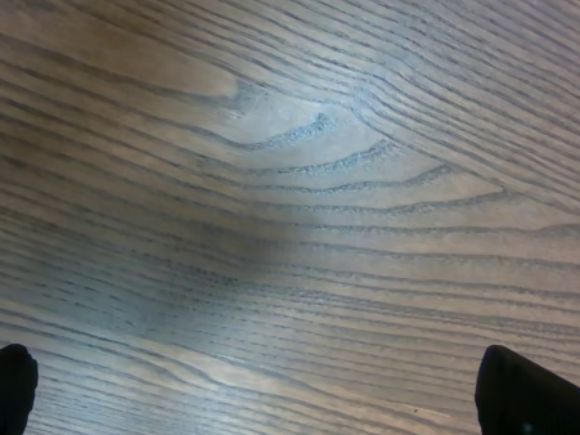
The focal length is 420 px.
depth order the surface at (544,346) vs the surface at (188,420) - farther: The surface at (544,346).
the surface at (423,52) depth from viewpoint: 18.1 centimetres.
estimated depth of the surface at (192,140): 17.0 centimetres.
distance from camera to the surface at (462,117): 19.2 centimetres.
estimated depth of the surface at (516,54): 19.0 centimetres.
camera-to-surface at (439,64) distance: 18.4 centimetres.
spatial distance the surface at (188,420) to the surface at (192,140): 13.7 centimetres.
